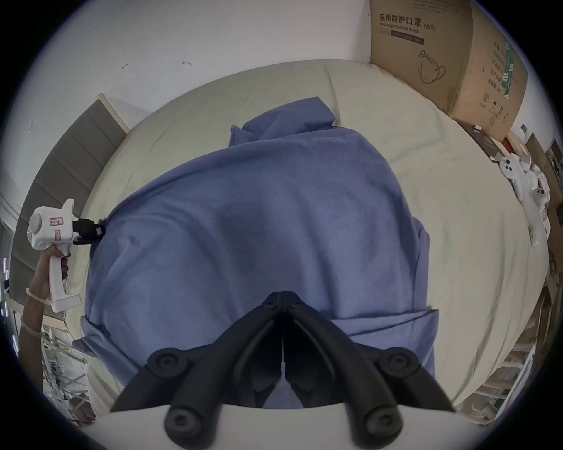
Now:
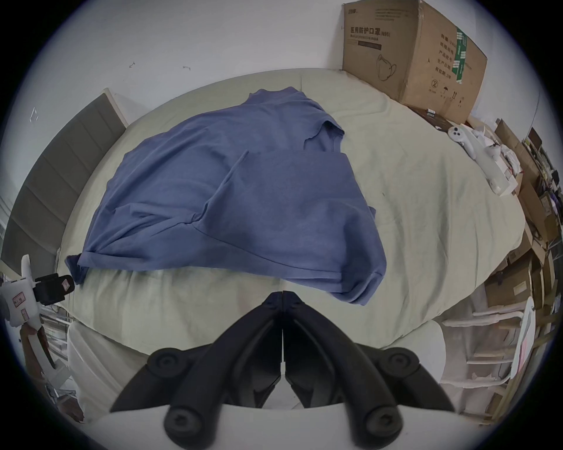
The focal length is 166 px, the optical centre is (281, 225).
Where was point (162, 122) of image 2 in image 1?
[155, 135]
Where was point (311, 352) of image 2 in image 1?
on the gripper
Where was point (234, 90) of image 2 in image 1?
[243, 91]
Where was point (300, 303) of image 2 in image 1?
on the gripper
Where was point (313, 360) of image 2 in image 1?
on the gripper
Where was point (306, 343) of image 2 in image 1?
on the gripper
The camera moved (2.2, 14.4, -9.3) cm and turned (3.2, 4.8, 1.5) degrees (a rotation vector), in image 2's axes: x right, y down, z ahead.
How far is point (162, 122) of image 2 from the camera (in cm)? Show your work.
In image 1: (155, 135)
Lens distortion: too large to triangulate
Estimated depth ≈ 45.9 cm
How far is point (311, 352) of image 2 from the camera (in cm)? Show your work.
In image 1: it moves with the camera, so can't triangulate
Estimated depth ≈ 6.1 cm
